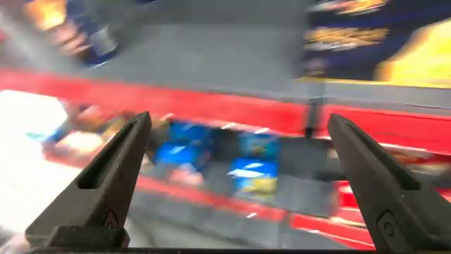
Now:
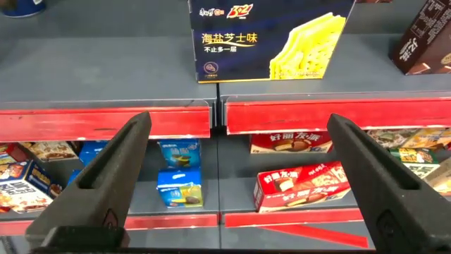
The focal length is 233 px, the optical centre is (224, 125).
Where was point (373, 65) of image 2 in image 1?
out of view
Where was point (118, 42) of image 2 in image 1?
[224, 30]
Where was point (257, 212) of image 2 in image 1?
[328, 220]
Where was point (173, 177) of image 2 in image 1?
[250, 165]
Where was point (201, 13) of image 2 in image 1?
[324, 5]
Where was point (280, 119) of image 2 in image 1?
[390, 131]
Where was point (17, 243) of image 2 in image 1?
hidden
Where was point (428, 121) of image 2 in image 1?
out of view
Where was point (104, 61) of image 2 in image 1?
[211, 48]
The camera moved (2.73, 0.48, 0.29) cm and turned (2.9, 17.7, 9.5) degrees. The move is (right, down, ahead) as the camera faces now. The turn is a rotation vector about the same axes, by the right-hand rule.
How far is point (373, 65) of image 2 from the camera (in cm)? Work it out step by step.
Same point in image 1: out of view, so can't triangulate
Depth by eye: about 32.1 cm
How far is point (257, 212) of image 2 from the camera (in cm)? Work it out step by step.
Same point in image 1: (328, 220)
Lens distortion: small
Corrected for the turn = (328, 220) rotated by (-2.9, -17.7, -9.5) degrees = (265, 213)
Parallax in x = 265 - 257 = 8 px, too small to triangulate
Depth by eye: about 61.2 cm
